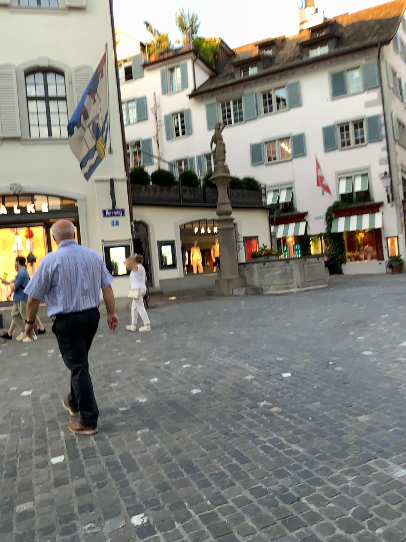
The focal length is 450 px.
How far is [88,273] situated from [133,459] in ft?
4.69

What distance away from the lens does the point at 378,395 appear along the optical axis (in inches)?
149

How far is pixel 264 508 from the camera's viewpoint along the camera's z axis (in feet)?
7.73

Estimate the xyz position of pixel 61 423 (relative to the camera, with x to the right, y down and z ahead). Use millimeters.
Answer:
(-1199, 1348, 3840)

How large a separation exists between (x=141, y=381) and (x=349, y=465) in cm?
261

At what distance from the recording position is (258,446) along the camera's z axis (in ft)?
9.94

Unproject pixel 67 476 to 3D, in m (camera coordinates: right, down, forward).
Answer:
(-0.85, 1.34, 2.86)

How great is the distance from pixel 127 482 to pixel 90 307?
1.37 m

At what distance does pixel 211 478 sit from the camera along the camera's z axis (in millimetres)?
2682

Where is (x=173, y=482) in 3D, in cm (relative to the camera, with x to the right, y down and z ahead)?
(-17, 129, 267)

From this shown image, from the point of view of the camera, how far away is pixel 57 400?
4484 mm

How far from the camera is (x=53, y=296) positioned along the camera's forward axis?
11.6ft

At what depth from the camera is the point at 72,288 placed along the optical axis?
353 centimetres

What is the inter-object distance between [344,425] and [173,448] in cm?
123

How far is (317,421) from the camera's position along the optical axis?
335 centimetres

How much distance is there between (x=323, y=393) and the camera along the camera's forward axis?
3934 millimetres
